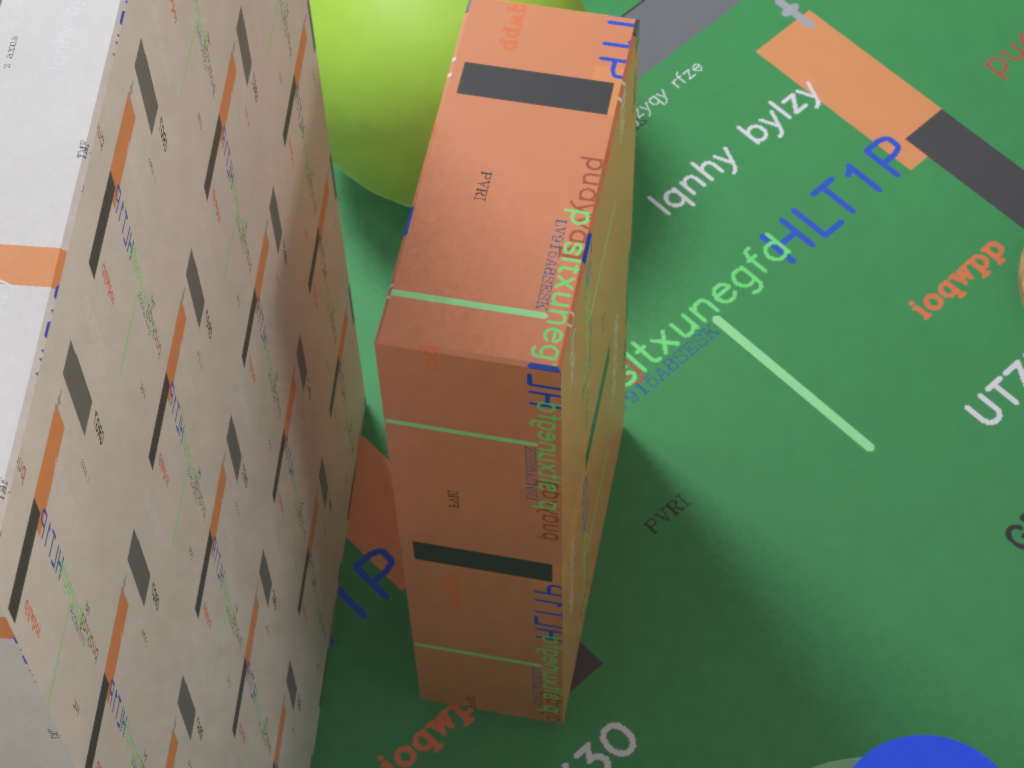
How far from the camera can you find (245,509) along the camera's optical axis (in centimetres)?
45.4

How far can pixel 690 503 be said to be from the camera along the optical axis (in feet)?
1.99

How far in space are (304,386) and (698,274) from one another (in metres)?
0.17

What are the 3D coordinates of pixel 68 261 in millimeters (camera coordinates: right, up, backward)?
(-59, 16, -309)

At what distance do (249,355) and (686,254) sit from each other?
0.748 feet

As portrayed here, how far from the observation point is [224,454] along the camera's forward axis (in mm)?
428

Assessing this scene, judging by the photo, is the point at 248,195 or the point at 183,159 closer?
the point at 183,159

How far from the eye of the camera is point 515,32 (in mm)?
478

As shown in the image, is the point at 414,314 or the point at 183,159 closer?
the point at 183,159

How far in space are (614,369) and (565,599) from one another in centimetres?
6.5

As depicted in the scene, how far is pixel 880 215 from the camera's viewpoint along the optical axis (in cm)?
65.5

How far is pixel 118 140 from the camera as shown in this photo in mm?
331

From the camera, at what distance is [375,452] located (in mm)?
617

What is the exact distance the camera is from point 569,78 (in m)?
0.47

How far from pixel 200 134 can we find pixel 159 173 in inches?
1.18

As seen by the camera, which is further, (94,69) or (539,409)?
(539,409)

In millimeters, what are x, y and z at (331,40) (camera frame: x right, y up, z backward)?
(-48, 91, -609)

